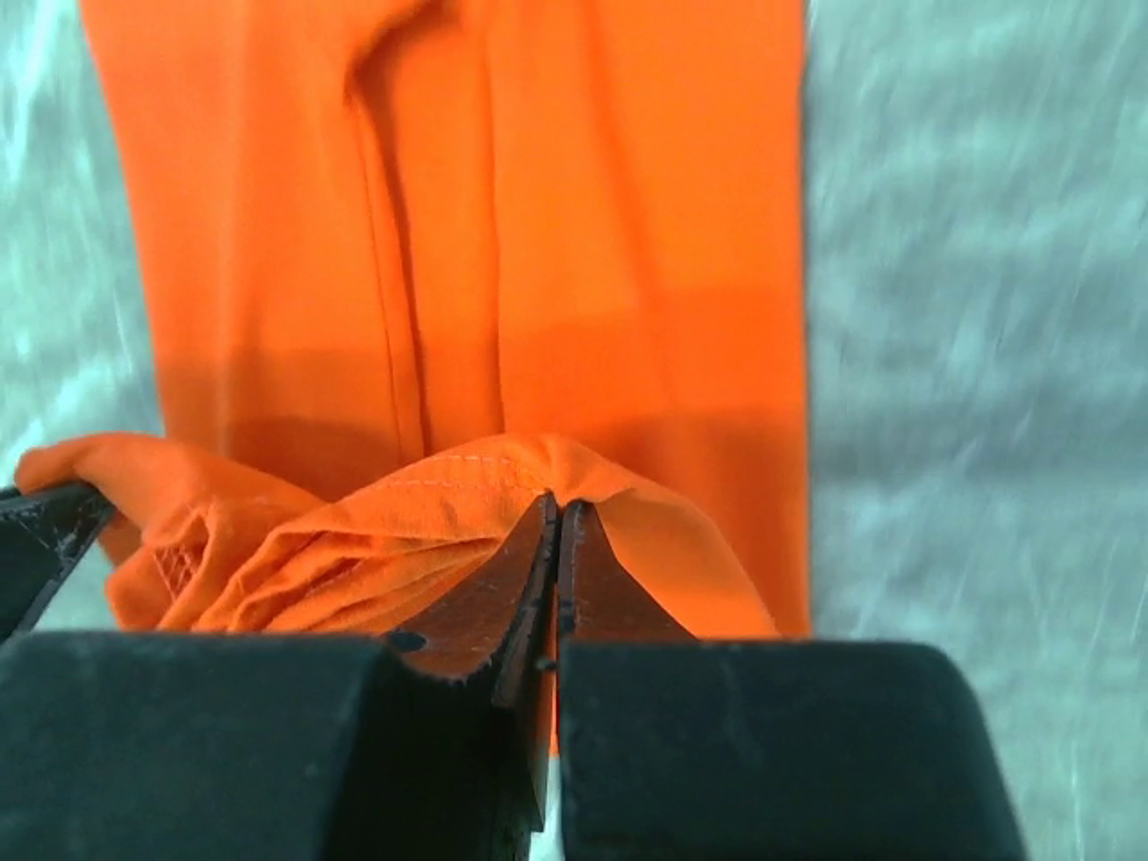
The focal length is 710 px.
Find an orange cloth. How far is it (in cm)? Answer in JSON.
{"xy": [436, 225], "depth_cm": 21.9}
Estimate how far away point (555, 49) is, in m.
0.200
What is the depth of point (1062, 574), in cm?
21.0
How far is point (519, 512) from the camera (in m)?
0.148
